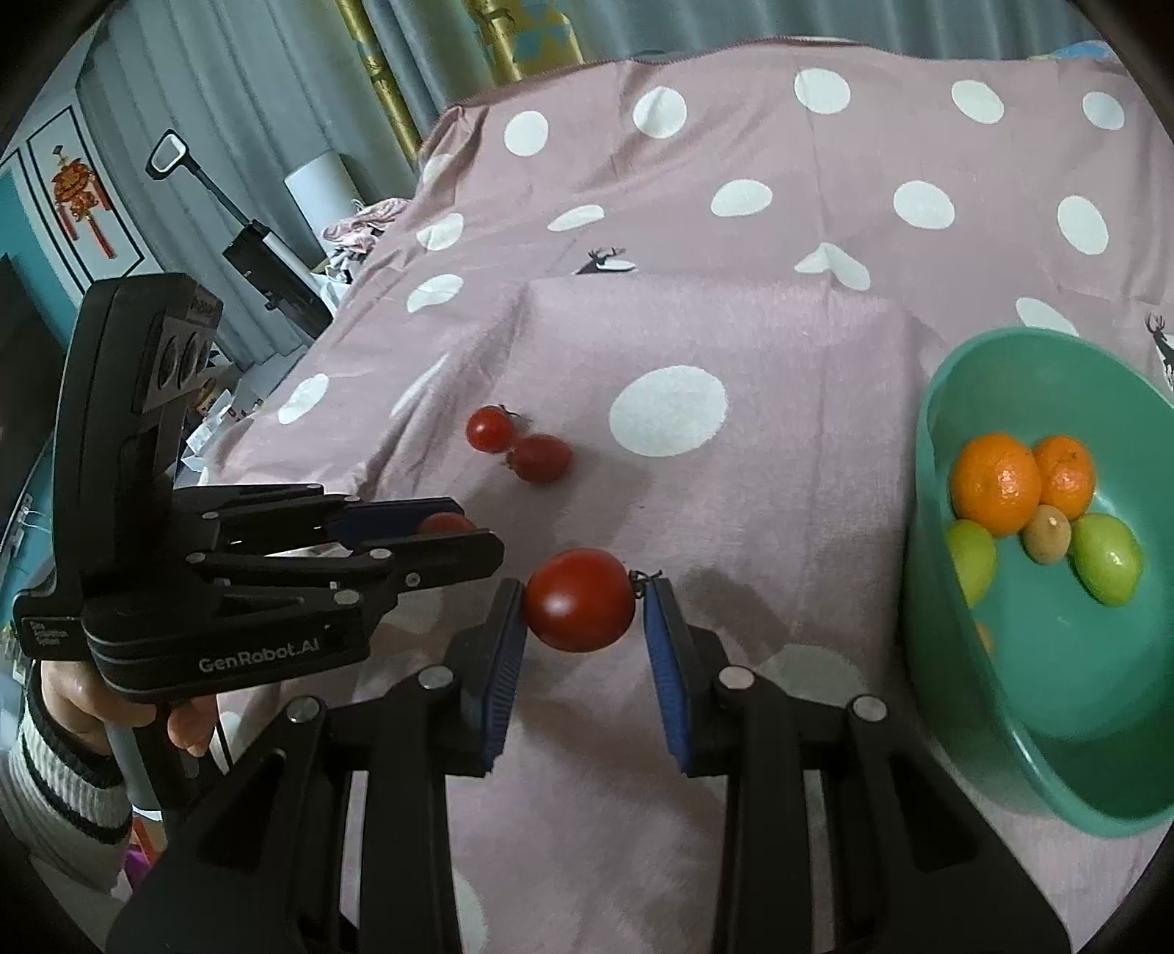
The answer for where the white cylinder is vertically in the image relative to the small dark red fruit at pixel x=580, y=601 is up.
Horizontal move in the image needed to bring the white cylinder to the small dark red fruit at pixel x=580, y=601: right.
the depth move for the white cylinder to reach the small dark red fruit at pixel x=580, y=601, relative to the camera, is closer
